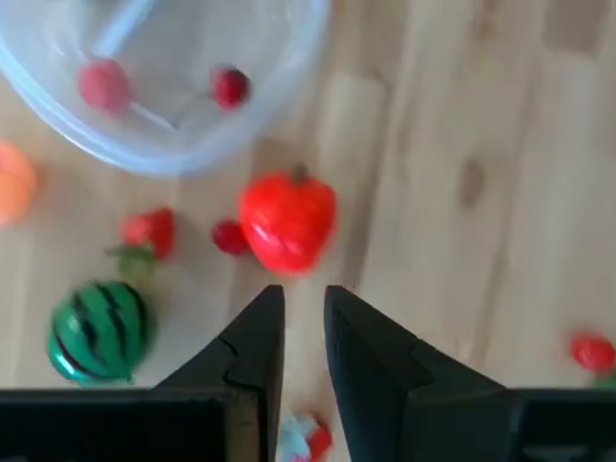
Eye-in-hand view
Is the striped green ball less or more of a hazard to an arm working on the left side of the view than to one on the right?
more
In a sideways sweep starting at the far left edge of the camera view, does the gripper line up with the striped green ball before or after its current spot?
before
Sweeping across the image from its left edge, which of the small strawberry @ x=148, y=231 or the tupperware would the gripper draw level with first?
the small strawberry
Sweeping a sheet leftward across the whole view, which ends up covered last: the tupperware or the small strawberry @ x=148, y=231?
the small strawberry
